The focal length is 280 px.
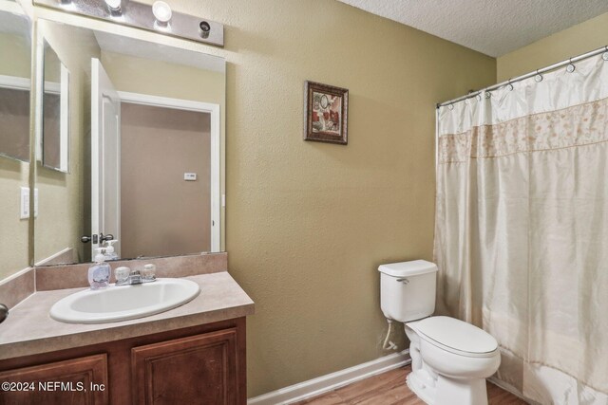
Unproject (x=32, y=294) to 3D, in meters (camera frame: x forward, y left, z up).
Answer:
(1.14, 1.11, -0.38)

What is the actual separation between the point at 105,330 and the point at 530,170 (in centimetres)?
221

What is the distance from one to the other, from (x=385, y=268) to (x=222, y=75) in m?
1.57

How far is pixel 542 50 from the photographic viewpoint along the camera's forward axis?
2.19 metres

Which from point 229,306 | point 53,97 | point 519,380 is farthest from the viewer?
point 519,380

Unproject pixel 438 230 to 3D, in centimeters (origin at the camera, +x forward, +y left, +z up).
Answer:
(219, -106, -22)

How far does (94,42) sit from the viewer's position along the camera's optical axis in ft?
4.21

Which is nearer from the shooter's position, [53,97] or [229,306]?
[229,306]

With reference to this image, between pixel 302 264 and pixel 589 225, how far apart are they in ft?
5.09

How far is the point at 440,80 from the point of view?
2.22 m

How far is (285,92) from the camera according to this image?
65.6 inches

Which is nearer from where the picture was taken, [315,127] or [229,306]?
[229,306]

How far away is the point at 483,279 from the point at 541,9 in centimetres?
184

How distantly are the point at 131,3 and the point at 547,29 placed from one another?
275cm

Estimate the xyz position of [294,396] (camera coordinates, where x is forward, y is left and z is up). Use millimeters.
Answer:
(1701, 61, -1192)

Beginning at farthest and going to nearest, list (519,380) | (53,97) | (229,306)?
(519,380)
(53,97)
(229,306)

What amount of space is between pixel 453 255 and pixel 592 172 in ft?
3.04

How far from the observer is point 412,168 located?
2.13 meters

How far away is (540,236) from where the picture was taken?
1635 millimetres

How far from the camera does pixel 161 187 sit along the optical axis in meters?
1.41

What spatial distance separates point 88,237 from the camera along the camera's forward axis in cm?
128

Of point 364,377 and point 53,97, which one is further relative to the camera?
point 364,377

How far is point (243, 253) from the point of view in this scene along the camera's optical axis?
5.17ft
